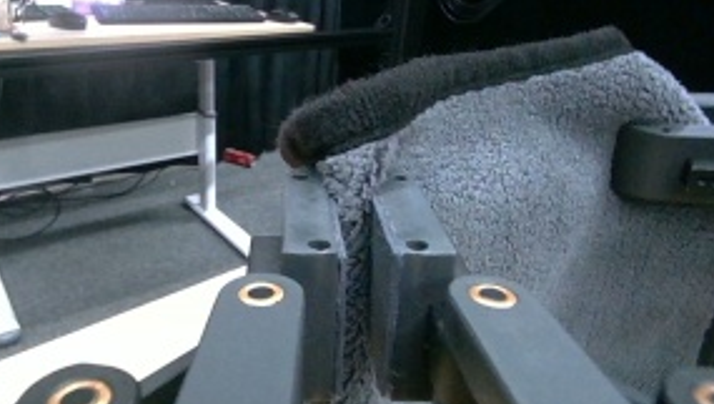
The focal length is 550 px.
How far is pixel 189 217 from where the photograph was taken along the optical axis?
1.899 metres

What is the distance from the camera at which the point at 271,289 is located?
0.073 metres

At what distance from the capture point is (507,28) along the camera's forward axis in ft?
4.612

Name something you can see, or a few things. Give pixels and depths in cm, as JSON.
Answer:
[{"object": "fluffy towel", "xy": [537, 191], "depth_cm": 15.1}]

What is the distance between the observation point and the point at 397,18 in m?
1.433

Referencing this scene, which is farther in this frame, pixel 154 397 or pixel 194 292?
pixel 194 292

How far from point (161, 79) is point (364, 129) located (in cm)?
206.9

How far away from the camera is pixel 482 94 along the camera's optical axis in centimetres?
14.2

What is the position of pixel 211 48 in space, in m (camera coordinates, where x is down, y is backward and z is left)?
(-0.332, -1.141, 0.316)

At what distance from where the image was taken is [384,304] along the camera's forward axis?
86 mm

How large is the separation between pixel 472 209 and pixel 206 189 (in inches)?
71.50

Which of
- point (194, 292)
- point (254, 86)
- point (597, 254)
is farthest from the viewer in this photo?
point (254, 86)

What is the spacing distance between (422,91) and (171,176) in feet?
7.163

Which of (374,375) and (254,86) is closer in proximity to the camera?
(374,375)

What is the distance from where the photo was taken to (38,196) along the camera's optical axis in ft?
6.152

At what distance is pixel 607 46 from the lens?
0.557 feet

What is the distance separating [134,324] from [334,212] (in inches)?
18.44

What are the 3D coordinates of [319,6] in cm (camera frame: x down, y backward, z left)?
(-86.0, -235.5, 16.9)
